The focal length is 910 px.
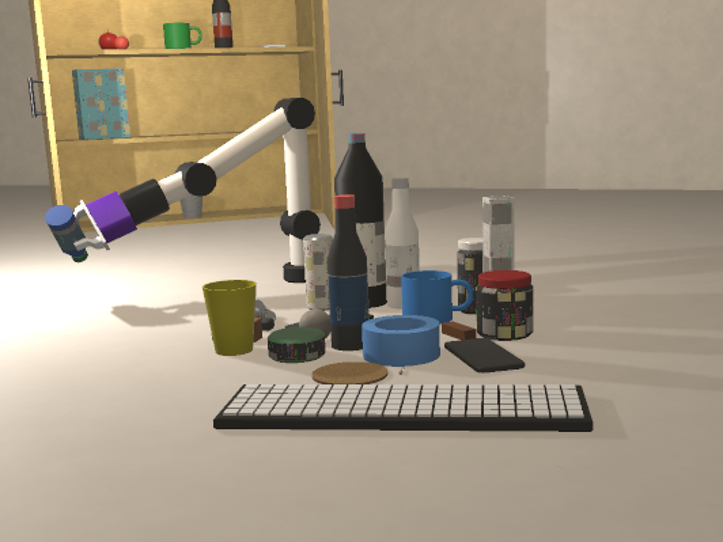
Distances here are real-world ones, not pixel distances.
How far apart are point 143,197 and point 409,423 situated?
886 millimetres

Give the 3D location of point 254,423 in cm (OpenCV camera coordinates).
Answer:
(-12.4, 17.6, 105.6)

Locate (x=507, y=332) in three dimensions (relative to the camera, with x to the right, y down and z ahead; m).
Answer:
(0.223, 0.093, 1.391)

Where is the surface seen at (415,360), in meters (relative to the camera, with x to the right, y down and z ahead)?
(0.076, 0.127, 1.288)

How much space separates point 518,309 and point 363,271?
0.24 meters

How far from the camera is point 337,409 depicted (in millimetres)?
1065

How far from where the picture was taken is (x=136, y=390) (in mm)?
1227

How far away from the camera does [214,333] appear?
1.38 metres

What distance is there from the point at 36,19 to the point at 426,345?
1569mm

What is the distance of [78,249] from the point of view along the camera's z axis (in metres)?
1.70

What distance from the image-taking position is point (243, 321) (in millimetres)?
1371

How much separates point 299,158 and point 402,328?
0.63 metres

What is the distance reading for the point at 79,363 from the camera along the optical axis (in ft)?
4.50

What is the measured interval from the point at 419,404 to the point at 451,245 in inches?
50.64

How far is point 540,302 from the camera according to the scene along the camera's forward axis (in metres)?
1.65

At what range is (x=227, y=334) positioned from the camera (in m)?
1.37

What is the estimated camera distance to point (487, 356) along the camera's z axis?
1.29 metres

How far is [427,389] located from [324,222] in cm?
179.4
